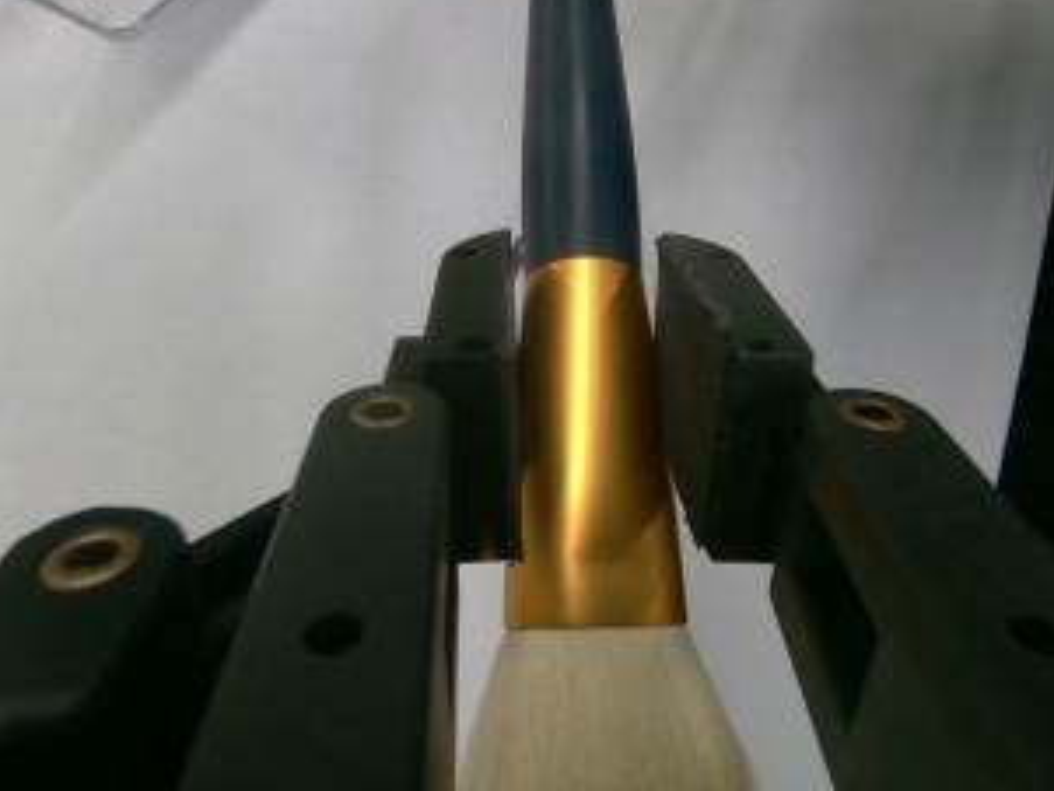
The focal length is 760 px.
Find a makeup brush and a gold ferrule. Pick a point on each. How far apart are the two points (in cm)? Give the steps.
Makeup brush: at (600, 715), depth ~ 7.5 cm
Gold ferrule: at (597, 572), depth ~ 8.3 cm
Offset in the image plane ~ 1.2 cm
Depth offset = 8.3 - 7.5 = 0.8 cm
Straight-line distance = sqrt(offset in the image plane**2 + depth offset**2) = sqrt(1.2**2 + 0.8**2) = 1.4 cm
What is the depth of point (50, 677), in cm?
4.9
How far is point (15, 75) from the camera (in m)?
0.236
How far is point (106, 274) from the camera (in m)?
0.211
